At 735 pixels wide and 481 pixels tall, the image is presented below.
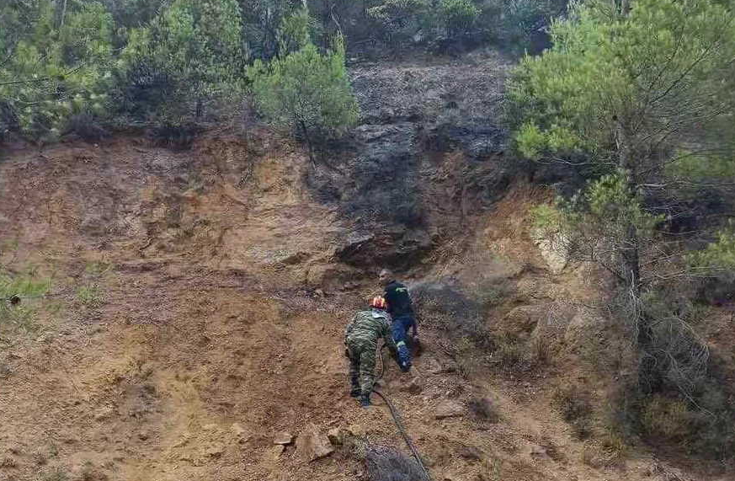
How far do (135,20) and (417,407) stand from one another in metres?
13.6

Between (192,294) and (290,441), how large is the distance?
4.64 m

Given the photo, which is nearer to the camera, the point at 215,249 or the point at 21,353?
the point at 21,353

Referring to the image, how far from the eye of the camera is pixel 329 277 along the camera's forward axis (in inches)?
490

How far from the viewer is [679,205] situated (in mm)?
10534

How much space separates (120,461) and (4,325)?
2.60 meters

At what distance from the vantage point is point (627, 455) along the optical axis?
8.32 metres

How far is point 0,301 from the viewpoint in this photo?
584 cm

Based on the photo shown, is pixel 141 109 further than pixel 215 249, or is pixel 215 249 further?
pixel 141 109

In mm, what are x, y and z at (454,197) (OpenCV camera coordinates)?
(2101, -1044, 14174)

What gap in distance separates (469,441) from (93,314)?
6.95m

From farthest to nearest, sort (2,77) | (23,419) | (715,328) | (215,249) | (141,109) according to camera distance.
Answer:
(141,109) > (215,249) > (715,328) > (23,419) > (2,77)

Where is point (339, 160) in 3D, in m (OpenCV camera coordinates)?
(-0.72, -2.07, 15.01)

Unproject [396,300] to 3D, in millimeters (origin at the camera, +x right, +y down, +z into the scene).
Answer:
(500, 1019, 9975)

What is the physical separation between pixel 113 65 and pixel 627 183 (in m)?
7.72

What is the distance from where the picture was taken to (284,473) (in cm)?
757

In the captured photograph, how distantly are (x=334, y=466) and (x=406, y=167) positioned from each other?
881 cm

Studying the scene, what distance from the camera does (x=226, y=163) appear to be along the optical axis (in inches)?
579

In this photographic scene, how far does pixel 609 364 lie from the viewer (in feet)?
31.7

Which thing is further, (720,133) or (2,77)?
(720,133)

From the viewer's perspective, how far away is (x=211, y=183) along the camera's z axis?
46.7ft

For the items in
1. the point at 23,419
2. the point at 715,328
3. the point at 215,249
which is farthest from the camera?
the point at 215,249

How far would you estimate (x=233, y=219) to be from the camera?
535 inches
